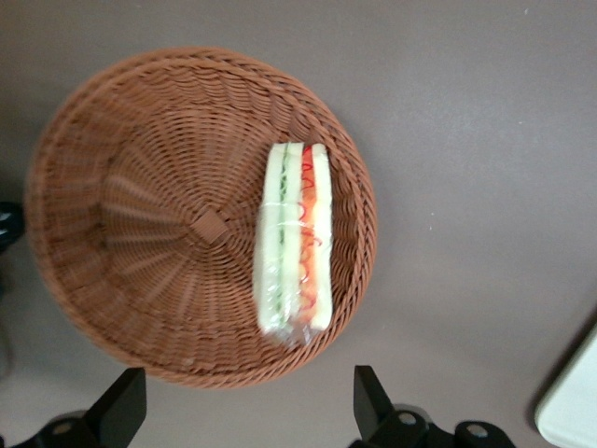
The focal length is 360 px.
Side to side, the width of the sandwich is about 5.5 cm.
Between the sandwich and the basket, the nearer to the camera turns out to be the sandwich.
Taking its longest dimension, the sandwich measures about 15.3 cm.
